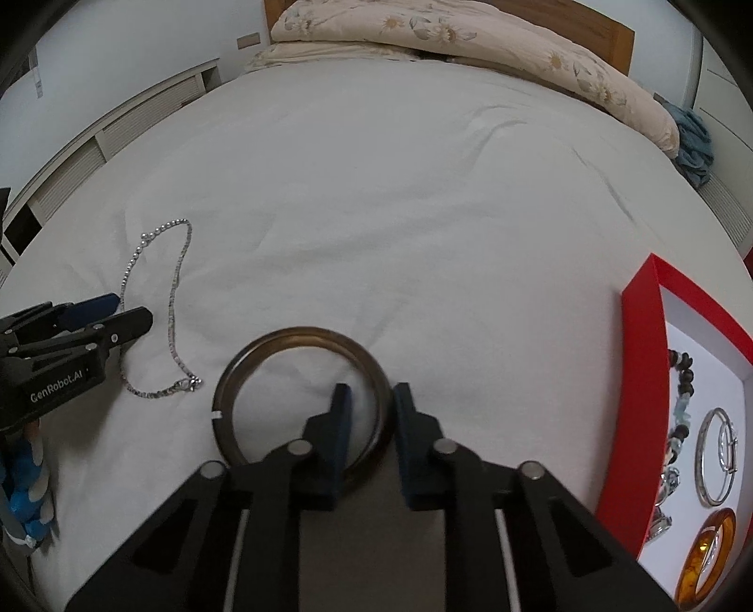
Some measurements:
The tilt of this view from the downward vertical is 35 degrees.
